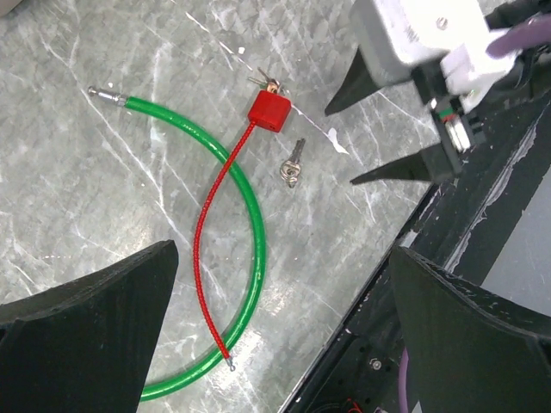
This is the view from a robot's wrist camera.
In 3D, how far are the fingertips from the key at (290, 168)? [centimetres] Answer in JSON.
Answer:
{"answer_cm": 24.2}
